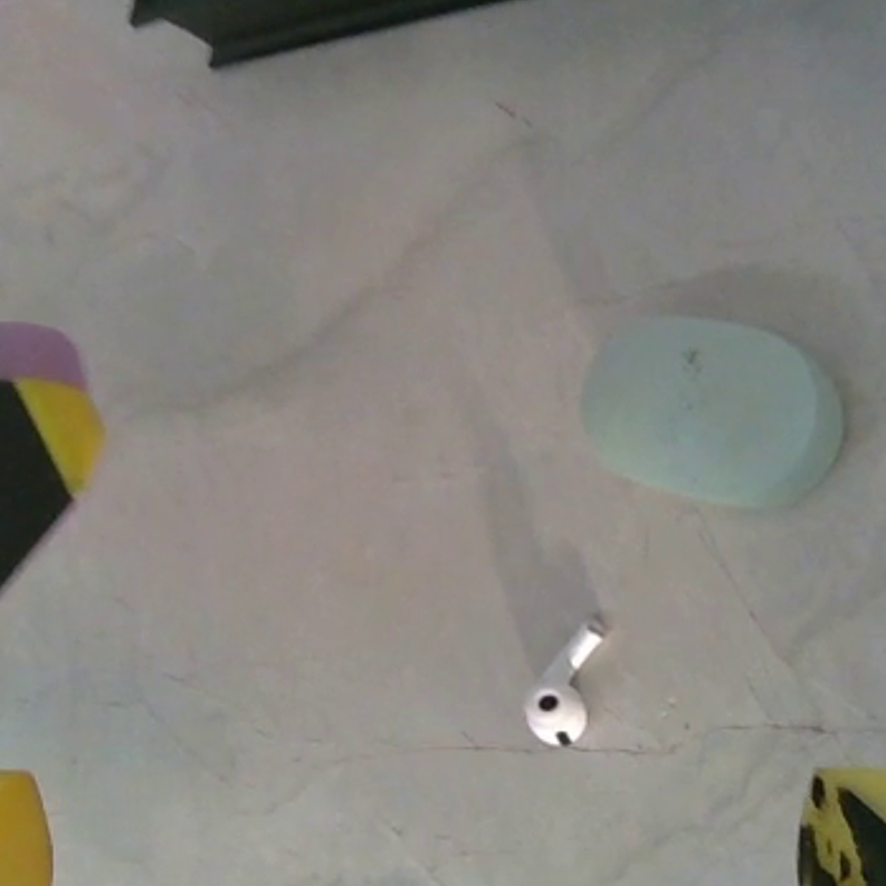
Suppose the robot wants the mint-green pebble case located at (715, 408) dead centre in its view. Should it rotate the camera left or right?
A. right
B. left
A
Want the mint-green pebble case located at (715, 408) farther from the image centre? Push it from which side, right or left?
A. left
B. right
A
